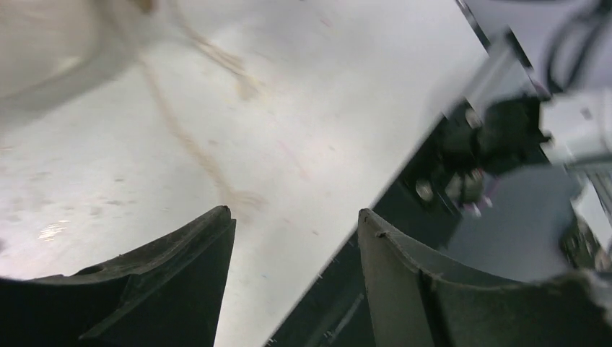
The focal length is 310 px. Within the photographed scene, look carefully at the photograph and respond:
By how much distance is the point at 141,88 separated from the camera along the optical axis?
1.003 ft

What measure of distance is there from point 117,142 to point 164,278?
263mm

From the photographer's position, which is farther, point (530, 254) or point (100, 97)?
point (530, 254)

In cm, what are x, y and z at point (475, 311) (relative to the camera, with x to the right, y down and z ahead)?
(2.6, 2.0, 4.7)

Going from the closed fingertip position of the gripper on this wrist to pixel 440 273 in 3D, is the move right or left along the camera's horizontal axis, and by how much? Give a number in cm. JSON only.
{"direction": "right", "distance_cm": 3.7}

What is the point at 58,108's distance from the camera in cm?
27.5

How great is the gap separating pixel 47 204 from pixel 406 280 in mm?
310

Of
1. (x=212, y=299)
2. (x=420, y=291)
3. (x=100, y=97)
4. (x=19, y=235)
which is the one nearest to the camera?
(x=420, y=291)

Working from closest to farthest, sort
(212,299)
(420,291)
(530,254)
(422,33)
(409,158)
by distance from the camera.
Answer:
(420,291) < (212,299) < (409,158) < (422,33) < (530,254)

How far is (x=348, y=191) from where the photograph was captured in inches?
15.76

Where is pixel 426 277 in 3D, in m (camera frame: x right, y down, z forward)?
(0.027, 0.022, 0.069)

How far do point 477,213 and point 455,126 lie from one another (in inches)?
5.66

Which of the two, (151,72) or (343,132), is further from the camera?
(343,132)

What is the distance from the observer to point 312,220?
374mm

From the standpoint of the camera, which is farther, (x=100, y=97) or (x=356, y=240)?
(x=356, y=240)

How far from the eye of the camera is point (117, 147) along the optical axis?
0.959ft

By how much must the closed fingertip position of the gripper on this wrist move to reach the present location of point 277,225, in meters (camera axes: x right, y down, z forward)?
(-0.025, 0.038, 0.204)

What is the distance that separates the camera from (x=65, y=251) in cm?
26.7

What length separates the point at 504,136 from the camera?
351 millimetres

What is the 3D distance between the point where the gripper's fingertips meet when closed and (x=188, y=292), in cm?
6.6

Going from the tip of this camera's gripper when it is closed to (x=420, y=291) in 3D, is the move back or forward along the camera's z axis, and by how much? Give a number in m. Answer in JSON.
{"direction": "back", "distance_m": 0.083}

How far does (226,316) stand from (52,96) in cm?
26.3

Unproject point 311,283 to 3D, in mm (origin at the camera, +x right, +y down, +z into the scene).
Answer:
(8, 124, 365)

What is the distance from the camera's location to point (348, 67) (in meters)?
0.418

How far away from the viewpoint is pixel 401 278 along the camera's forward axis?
3.12 inches

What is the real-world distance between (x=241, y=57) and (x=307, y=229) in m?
0.212

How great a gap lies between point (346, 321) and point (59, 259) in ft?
0.994
